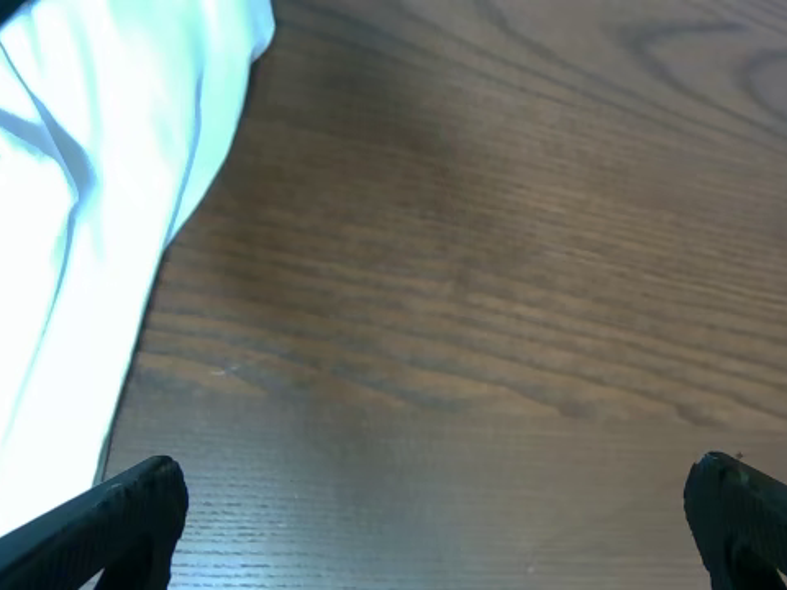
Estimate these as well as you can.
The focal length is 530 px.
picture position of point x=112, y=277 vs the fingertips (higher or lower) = higher
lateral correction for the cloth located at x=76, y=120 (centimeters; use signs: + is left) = 15.3
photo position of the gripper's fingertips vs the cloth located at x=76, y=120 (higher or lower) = lower
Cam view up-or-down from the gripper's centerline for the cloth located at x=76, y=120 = up
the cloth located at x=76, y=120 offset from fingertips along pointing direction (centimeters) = 16.1
